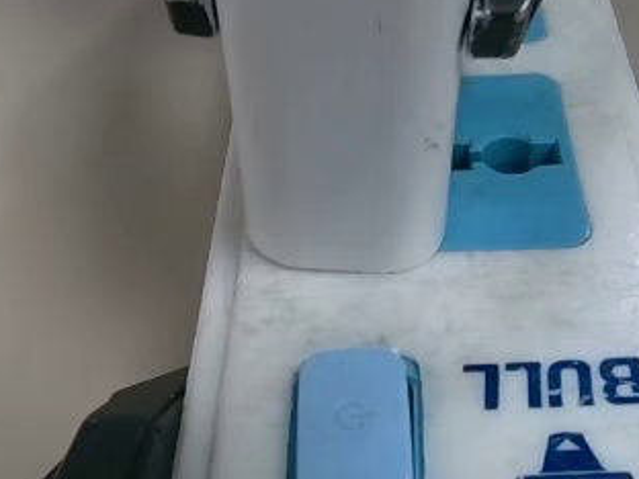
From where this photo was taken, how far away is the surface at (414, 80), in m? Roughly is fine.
0.07 m, roughly.
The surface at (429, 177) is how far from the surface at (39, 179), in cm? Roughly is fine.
About 10 cm, straight-line.
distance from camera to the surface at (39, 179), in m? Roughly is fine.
About 0.16 m from the camera.
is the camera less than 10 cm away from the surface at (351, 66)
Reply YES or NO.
YES
